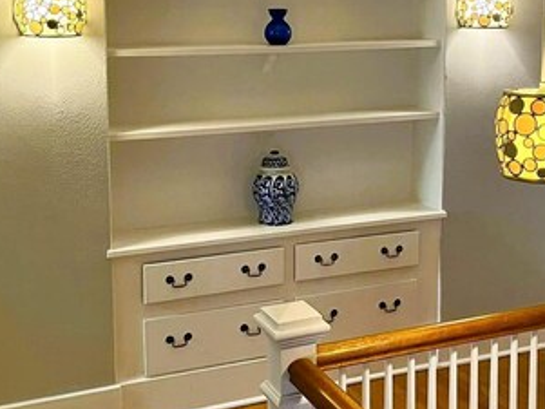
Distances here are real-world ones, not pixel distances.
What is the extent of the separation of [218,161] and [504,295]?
1474 millimetres

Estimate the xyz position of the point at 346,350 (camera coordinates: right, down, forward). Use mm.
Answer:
(172, 334, 2044)

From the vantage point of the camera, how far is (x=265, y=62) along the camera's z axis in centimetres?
365

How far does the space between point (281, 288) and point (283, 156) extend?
1.81 feet

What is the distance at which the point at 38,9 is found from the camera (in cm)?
291

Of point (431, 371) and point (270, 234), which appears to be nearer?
point (431, 371)

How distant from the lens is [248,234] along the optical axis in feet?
11.6

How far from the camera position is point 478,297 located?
3.98 meters

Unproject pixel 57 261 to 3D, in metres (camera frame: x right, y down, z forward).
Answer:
(-0.78, 0.20, 3.24)

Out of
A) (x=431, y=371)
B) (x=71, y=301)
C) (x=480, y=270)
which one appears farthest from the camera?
(x=480, y=270)

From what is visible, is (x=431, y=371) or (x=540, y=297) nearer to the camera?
(x=431, y=371)

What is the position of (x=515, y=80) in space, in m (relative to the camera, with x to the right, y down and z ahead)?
(1.08, -0.55, 3.81)

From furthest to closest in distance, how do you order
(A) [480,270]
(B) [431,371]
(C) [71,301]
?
1. (A) [480,270]
2. (C) [71,301]
3. (B) [431,371]

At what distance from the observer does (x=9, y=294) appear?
126 inches

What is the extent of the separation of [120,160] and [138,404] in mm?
956

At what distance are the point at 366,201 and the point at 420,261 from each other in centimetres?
36

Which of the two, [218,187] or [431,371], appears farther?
[218,187]

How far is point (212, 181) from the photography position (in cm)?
368

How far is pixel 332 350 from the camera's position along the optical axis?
6.68 feet

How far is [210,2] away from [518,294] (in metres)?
1.94

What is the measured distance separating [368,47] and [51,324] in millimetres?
1660

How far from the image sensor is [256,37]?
3.61 meters

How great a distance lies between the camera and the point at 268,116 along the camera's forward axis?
12.1 ft
